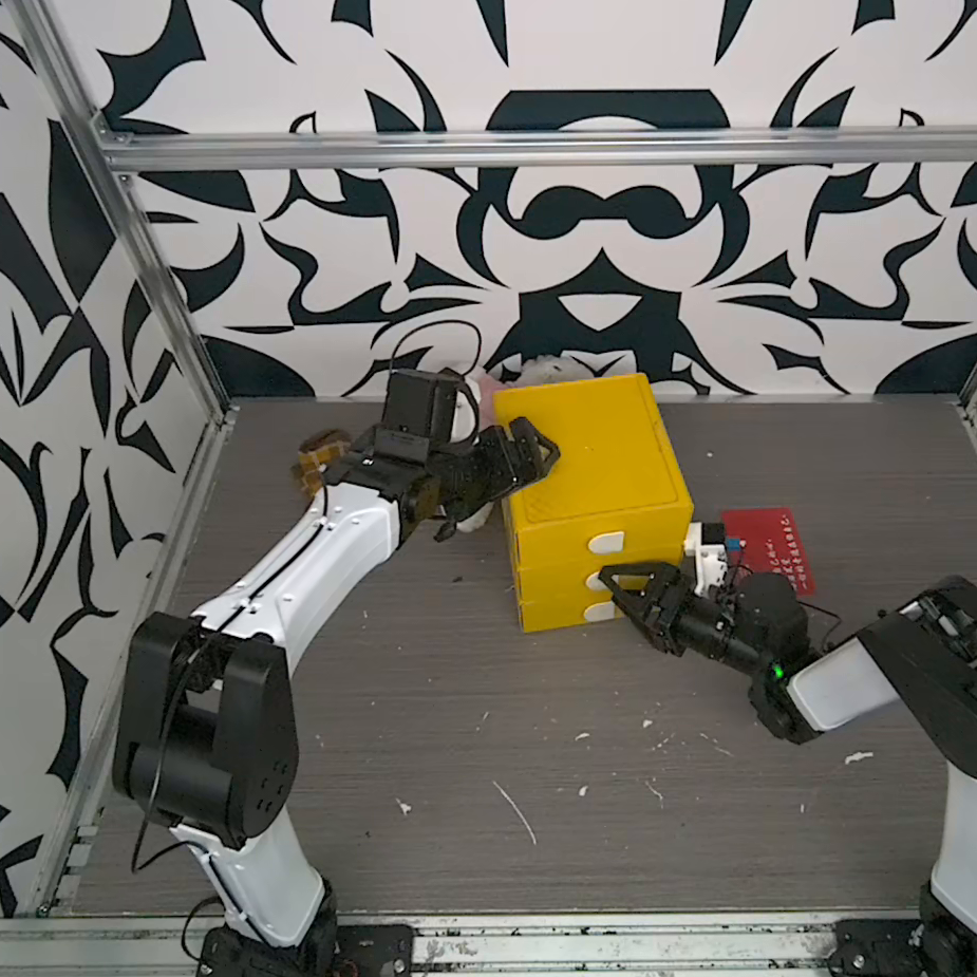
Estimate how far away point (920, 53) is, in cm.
88.0
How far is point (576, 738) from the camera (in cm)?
89.7
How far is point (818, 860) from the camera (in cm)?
82.4
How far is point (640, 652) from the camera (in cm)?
96.8
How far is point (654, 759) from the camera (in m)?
0.885
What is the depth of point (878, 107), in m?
0.928
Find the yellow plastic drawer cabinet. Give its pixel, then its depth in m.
(614, 492), 0.842 m
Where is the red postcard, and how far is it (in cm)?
(770, 542), 106.3 cm
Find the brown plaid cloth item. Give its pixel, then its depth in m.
(308, 467), 1.126 m
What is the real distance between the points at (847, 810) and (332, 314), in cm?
91.5
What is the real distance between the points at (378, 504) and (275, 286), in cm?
61.9
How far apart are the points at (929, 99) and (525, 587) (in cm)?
72.9
